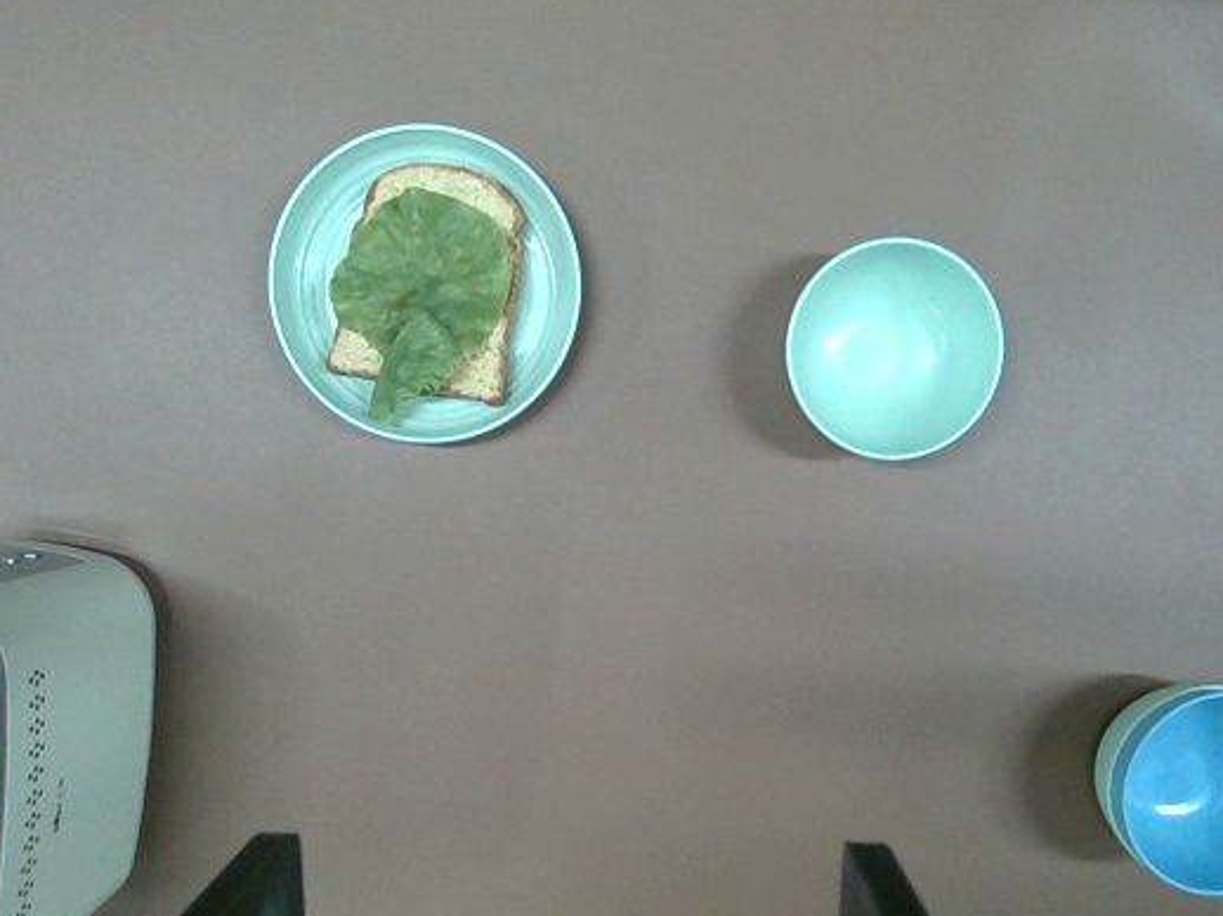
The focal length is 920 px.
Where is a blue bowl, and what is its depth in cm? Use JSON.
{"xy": [1207, 770], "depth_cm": 62.3}
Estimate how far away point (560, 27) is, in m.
0.589
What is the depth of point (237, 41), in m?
0.587
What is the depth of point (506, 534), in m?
0.626
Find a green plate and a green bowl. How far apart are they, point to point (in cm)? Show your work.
Green plate: pixel (310, 239), depth ~ 59.1 cm
Green bowl: pixel (893, 341), depth ~ 60.8 cm
Gap in the image plane ~ 38.8 cm
Depth gap = 60.8 - 59.1 = 1.7 cm
Straight-line distance = sqrt(gap in the image plane**2 + depth gap**2) = sqrt(38.8**2 + 1.7**2) = 38.8 cm
